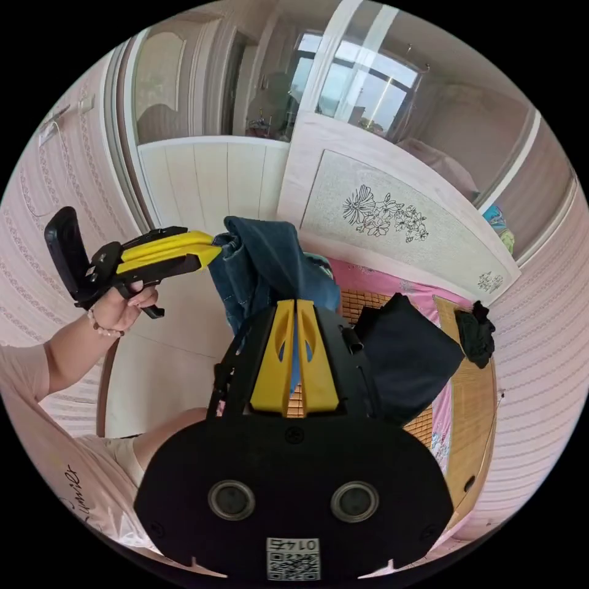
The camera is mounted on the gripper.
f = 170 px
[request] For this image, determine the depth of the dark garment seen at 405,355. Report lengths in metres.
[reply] Along the camera's viewing axis, the dark garment seen at 405,355 is 0.397 m out.
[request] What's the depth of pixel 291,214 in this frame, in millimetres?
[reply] The estimated depth of pixel 291,214 from the camera is 671 mm.
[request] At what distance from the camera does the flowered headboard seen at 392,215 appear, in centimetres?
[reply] The flowered headboard seen at 392,215 is at a depth of 59.6 cm.
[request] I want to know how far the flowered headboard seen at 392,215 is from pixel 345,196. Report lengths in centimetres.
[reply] Measured in 3D, the distance from the flowered headboard seen at 392,215 to pixel 345,196 is 21.8 cm.
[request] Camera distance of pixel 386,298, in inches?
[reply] The depth of pixel 386,298 is 30.4 in.
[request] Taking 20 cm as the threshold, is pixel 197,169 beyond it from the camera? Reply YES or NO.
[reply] YES.
